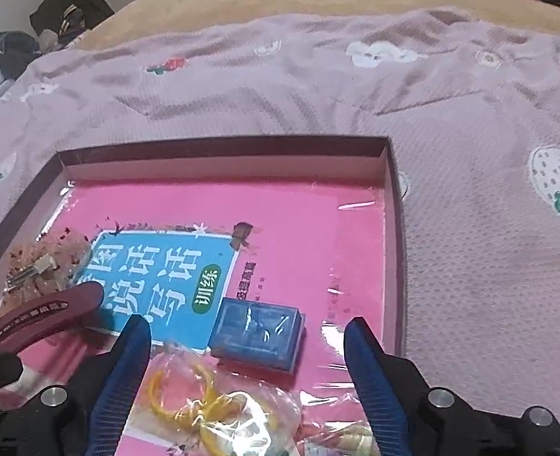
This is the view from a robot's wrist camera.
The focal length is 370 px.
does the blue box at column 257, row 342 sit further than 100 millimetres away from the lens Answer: Yes
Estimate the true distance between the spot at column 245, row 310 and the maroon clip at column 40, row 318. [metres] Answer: Straight line: 0.120 metres.
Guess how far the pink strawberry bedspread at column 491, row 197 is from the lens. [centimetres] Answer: I'd say 22.4 centimetres.
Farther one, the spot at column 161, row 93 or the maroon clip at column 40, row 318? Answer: I think the spot at column 161, row 93.
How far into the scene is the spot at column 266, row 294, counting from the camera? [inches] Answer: 8.4 inches from the camera.
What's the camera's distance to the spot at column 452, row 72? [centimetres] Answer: The spot at column 452, row 72 sits about 34.7 centimetres away.
